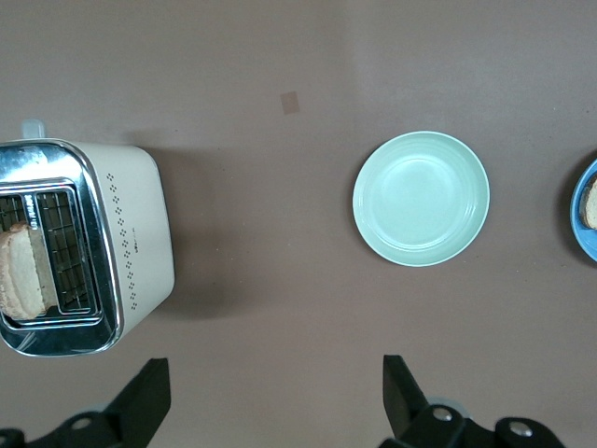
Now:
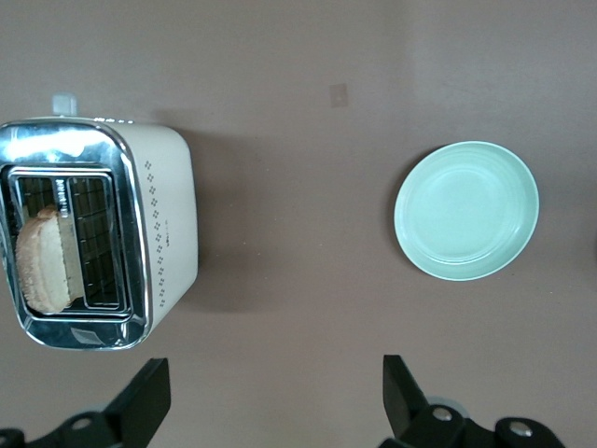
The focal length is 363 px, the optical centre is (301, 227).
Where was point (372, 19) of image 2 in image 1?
[312, 31]
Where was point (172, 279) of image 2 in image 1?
[144, 284]
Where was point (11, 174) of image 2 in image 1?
out of view
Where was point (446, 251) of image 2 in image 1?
[408, 239]
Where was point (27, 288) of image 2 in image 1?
[0, 295]
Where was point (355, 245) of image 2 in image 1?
[322, 242]
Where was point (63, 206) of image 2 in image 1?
[33, 219]
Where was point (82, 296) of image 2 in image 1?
[56, 303]
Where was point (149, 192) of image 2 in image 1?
[113, 201]
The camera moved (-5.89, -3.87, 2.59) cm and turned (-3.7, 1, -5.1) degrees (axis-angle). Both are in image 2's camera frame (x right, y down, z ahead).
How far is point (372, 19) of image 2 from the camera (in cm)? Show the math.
Same point in image 1: (312, 31)
Lens distortion: small
Corrected for the turn = (312, 31) rotated by (3.7, -1, 5.1) degrees = (325, 1)
Parallax in x = 325 - 372 = -47 px
Pixels from centre = 325 - 301 = 24 px
Depth = (focal length × move right - pixels from centre × move ahead) / parallax = (363 × (-5.89) - 24 × 2.59) / (-47) = (-2138.07 - 62.16) / (-47) = -2200.23 / (-47) = 46.8 cm
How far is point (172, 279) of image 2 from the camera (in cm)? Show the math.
Same point in image 1: (144, 284)
Lens distortion: small
Corrected for the turn = (144, 284) rotated by (3.7, -1, 5.1) degrees = (134, 246)
Parallax in x = 134 - 172 = -38 px
Pixels from centre = 134 - 301 = -167 px
Depth = (focal length × move right - pixels from centre × move ahead) / parallax = (363 × (-5.89) - (-167) × 2.59) / (-38) = (-2138.07 - (-432.53)) / (-38) = -1705.54 / (-38) = 44.9 cm
